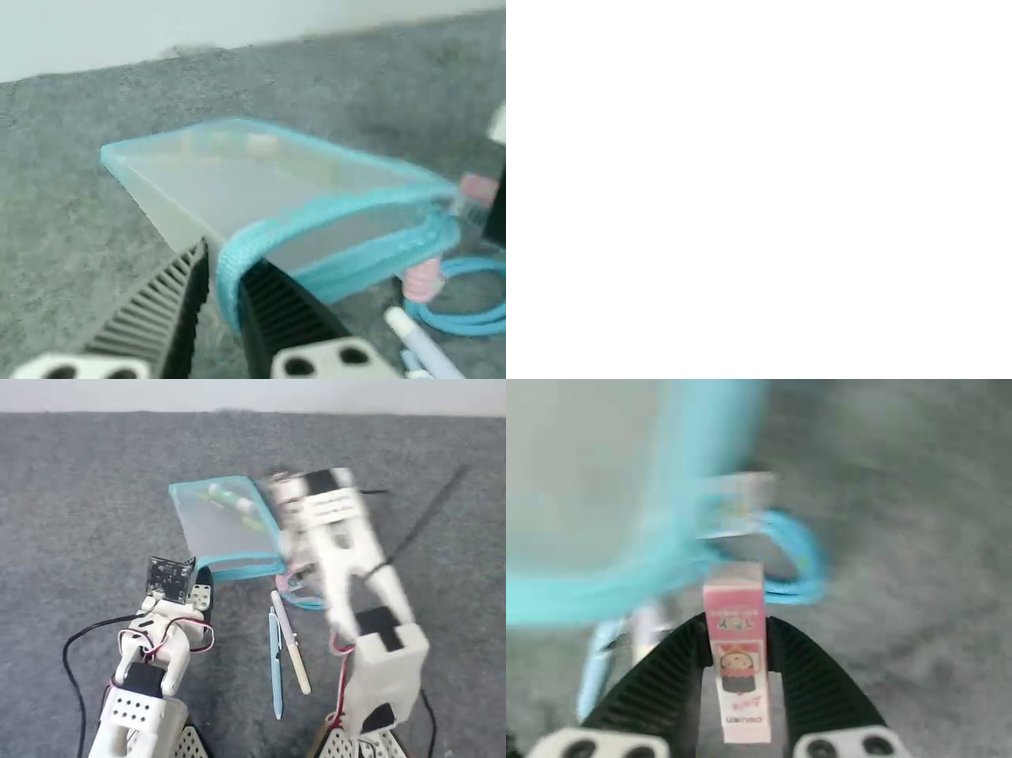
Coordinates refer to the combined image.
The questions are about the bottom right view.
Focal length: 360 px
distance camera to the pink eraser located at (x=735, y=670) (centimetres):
12.5
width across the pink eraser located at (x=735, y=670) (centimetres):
1.9
